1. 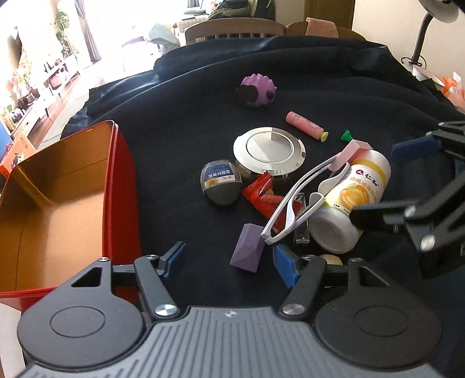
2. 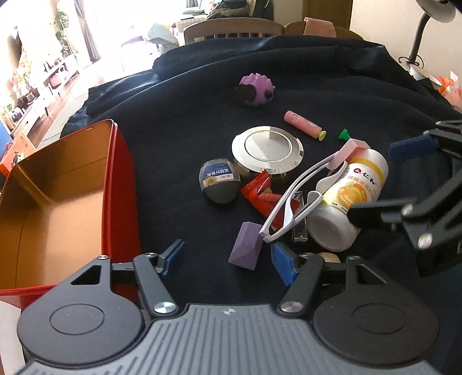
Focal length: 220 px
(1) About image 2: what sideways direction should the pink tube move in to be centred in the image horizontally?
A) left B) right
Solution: A) left
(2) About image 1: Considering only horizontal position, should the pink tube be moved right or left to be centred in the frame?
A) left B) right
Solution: A) left
